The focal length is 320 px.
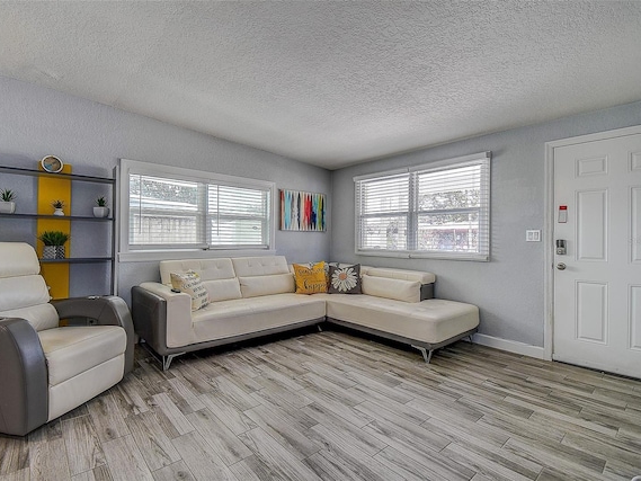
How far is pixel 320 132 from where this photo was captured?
371cm

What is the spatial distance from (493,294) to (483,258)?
410mm

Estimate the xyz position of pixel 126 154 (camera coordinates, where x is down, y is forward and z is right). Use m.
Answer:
(-0.90, 3.29, -2.05)

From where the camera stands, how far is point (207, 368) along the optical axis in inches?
110

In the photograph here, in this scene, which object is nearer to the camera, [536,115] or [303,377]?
[303,377]

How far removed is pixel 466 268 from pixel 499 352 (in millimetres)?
946

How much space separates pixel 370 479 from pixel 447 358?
1951 millimetres

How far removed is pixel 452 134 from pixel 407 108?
3.21 feet

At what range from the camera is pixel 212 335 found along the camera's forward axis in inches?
117

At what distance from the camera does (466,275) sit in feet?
12.6

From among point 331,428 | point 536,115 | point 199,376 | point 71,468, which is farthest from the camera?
point 536,115

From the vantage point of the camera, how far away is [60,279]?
287 centimetres

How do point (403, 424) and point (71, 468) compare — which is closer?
point (71, 468)

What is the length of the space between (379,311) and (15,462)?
293cm

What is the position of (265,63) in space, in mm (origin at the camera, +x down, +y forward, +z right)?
(-1286, 2307, -405)

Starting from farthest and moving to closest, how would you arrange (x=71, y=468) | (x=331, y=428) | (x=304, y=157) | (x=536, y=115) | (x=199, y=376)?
(x=304, y=157) > (x=536, y=115) > (x=199, y=376) > (x=331, y=428) > (x=71, y=468)

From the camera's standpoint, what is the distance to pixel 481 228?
12.3 feet

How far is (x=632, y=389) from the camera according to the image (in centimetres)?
265

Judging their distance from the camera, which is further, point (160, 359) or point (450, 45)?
point (160, 359)

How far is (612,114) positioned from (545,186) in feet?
2.51

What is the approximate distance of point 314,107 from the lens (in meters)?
3.05

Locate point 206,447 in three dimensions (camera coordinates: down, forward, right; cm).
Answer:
(114, 173, -63)

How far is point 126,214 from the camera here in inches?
129
